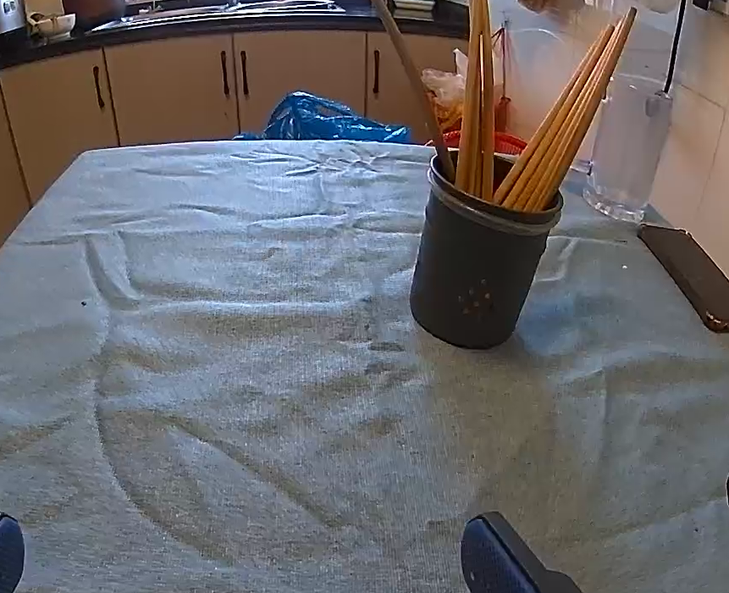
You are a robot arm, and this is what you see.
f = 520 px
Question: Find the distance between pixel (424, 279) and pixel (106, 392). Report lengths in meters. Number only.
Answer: 0.202

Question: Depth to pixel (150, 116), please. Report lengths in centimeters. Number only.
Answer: 137.0

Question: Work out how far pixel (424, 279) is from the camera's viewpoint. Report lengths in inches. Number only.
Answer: 12.8

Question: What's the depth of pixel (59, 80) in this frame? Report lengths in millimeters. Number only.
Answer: 1244

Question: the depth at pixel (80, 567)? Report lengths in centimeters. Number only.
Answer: 17.6

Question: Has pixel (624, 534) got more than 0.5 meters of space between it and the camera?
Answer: Nope.

